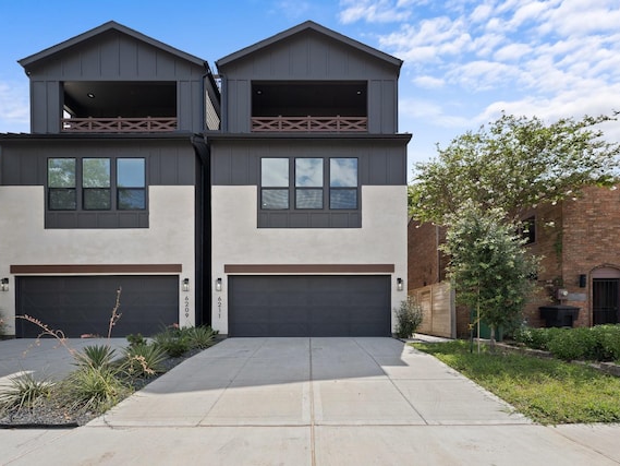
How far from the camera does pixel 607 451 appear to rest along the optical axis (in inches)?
191

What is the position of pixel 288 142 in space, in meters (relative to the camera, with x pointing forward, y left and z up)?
(14.13, 0.73, 3.01)

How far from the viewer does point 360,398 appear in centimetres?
676

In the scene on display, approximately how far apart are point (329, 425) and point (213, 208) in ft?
31.8

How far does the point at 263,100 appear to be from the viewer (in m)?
16.7

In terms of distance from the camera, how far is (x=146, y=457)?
4652 mm

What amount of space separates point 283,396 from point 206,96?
11355 millimetres

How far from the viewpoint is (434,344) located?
12.3 metres

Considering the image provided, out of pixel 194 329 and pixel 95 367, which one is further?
pixel 194 329

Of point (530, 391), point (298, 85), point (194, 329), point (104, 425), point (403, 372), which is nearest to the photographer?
point (104, 425)

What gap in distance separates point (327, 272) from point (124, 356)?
6.81 m

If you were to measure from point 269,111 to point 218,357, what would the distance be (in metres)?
10.7

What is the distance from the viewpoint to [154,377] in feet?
26.9

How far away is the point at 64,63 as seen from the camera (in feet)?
47.8

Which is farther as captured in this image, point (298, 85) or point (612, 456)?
point (298, 85)

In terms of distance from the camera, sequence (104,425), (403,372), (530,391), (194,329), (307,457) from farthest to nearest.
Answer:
(194,329) > (403,372) > (530,391) > (104,425) > (307,457)

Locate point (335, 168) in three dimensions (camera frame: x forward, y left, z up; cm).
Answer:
(1422, -84, 215)

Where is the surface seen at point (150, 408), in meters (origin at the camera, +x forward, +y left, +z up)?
(6.29, 2.37, -2.61)

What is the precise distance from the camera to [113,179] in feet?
46.1

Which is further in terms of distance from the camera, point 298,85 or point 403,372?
point 298,85

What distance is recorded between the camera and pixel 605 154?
14853 mm

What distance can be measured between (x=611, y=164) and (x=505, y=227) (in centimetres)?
751

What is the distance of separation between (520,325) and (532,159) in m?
7.72
